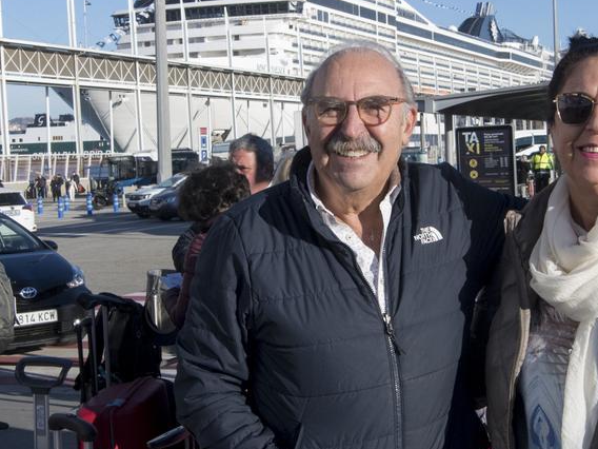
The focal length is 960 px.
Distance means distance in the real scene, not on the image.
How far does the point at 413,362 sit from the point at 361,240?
0.32 m

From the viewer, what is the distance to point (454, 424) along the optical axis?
219 centimetres

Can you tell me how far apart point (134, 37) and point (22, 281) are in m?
53.3

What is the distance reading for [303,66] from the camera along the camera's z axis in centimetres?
6971

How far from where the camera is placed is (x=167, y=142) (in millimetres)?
21536

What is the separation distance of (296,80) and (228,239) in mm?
63721

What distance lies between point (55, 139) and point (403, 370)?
81020mm

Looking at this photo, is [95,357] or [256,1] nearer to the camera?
[95,357]

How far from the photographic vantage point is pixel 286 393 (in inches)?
83.7

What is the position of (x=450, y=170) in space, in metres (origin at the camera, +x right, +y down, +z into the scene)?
(0.39, -0.14, 2.46)

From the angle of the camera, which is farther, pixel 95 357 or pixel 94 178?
pixel 94 178

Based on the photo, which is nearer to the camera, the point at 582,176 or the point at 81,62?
the point at 582,176

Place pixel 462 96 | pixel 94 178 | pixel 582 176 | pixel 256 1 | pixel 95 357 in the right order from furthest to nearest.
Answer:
pixel 256 1
pixel 94 178
pixel 462 96
pixel 95 357
pixel 582 176

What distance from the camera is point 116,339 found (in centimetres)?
418

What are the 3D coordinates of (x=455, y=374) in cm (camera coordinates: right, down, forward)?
(36, 34, 216)

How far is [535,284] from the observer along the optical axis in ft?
6.53

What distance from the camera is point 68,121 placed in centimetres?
8164

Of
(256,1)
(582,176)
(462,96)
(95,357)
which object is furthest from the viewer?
(256,1)

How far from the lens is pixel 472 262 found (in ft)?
7.30

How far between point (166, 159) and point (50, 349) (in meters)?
12.1

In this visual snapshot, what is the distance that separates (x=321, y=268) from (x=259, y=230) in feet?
0.56

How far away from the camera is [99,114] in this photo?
6809 centimetres

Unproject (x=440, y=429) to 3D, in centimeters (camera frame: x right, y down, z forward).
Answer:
(32, 47, 215)
